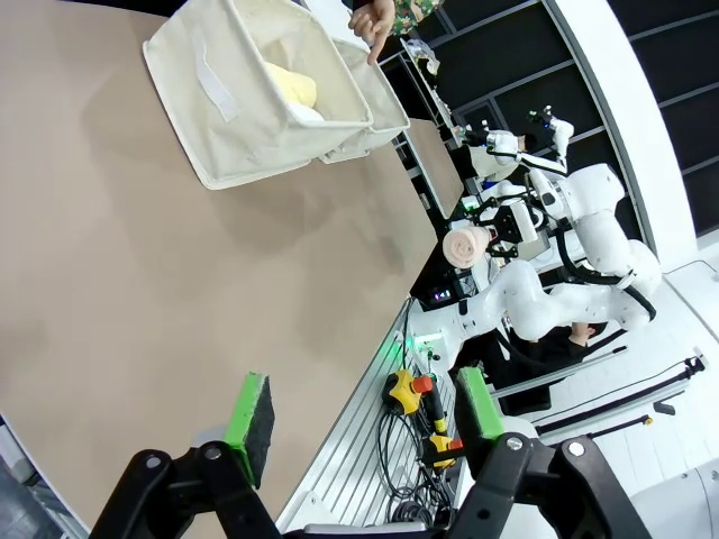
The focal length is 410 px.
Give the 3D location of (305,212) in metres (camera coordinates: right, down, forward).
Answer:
(-0.080, -0.094, 0.596)

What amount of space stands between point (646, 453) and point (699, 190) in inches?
126.69

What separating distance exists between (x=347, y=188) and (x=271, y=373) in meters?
0.454

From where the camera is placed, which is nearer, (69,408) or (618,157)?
(69,408)

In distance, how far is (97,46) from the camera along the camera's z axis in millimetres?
327

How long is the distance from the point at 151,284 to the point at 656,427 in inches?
131.46

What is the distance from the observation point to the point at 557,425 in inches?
28.82

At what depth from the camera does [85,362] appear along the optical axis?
0.244m

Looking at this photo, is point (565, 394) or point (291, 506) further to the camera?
point (565, 394)

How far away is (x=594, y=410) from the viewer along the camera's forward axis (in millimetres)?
683

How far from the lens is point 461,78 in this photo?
4.333 m

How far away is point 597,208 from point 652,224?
14.198 ft

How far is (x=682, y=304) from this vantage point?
10.877 ft

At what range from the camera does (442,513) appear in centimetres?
89.3

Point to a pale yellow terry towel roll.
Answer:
(293, 90)

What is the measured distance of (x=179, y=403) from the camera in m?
0.304

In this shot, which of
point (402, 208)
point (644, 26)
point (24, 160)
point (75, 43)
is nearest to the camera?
point (24, 160)

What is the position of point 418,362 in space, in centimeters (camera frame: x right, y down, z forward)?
(16.5, 23.9, 110.3)
